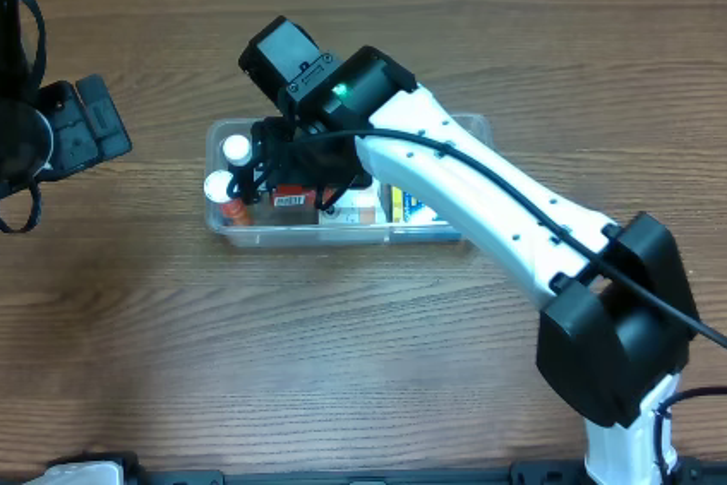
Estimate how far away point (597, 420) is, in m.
0.509
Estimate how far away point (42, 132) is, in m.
0.554
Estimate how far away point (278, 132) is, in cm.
73.9
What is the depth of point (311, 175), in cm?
72.3
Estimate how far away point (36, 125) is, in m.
0.546
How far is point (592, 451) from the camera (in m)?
0.649
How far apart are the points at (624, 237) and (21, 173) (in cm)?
40.3
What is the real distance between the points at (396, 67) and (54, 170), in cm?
27.1
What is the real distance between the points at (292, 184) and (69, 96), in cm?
22.2
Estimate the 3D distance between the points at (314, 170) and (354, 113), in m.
0.158
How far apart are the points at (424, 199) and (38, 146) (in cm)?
27.2
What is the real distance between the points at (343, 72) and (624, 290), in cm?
24.7
